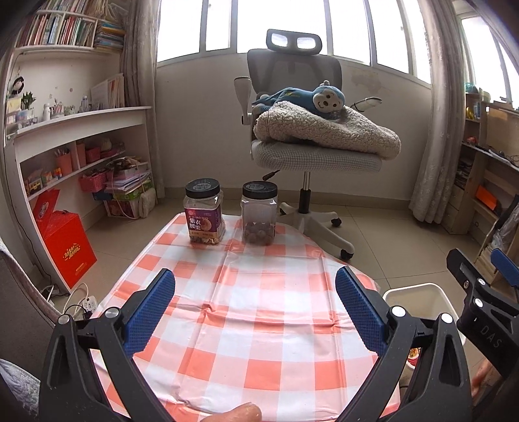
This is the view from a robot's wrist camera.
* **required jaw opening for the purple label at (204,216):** 0.10 m
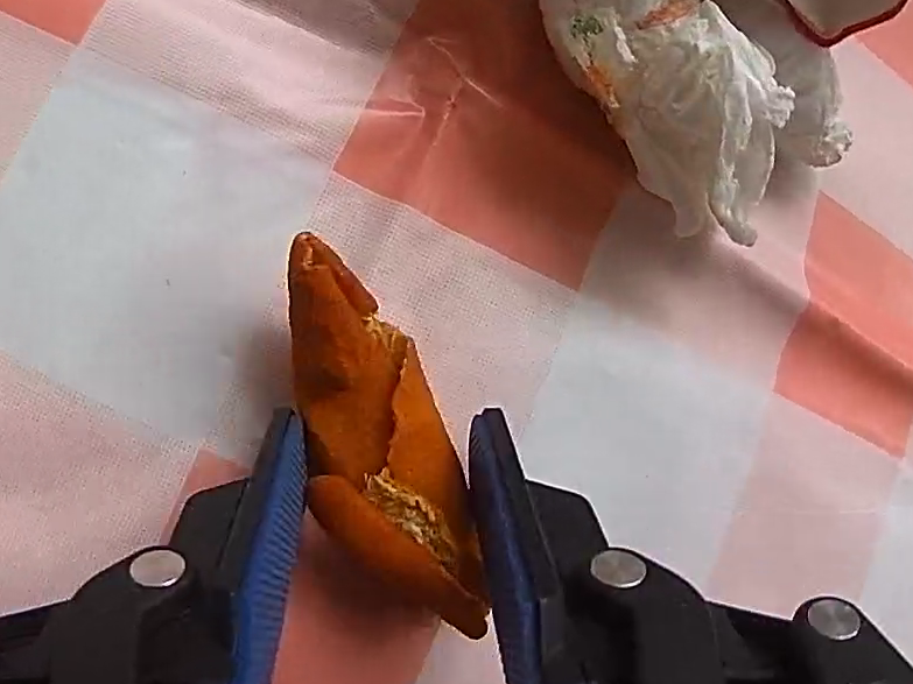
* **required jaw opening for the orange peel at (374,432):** 0.02 m
